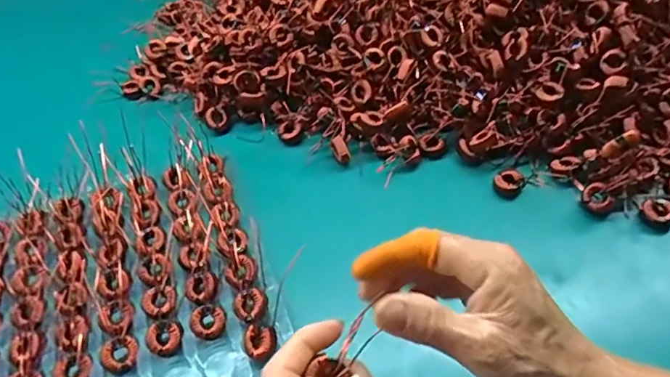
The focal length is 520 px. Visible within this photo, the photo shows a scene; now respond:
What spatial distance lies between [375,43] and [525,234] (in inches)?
10.16

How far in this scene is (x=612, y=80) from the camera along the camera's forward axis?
0.468 m

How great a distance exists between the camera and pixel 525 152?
19.92 inches

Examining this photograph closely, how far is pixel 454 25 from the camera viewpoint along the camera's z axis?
536 mm

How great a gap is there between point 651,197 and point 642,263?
63 millimetres

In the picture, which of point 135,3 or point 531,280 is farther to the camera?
point 135,3

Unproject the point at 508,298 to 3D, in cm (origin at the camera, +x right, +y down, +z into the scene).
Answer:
(8.8, 5.5, 26.1)

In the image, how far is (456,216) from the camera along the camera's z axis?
0.479 metres

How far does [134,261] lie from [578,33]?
45.4 cm

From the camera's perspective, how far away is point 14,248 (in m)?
0.472

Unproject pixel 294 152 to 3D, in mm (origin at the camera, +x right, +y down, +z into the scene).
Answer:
(-41, -36, 534)

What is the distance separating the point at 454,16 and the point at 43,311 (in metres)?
0.463

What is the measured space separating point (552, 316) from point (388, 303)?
86 mm

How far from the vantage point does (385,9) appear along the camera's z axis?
55.6 centimetres

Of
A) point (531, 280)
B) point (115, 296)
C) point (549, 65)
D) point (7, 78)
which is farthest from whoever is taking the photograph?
point (7, 78)

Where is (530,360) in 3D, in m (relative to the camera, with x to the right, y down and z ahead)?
(0.097, 0.085, 0.257)

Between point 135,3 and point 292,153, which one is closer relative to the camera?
point 292,153

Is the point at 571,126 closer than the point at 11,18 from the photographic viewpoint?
Yes

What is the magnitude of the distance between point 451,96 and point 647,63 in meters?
0.186

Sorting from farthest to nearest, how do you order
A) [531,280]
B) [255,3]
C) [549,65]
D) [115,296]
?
[255,3]
[549,65]
[115,296]
[531,280]

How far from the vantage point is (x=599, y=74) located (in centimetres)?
48.2

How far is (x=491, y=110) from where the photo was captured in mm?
507

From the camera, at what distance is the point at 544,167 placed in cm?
49.3
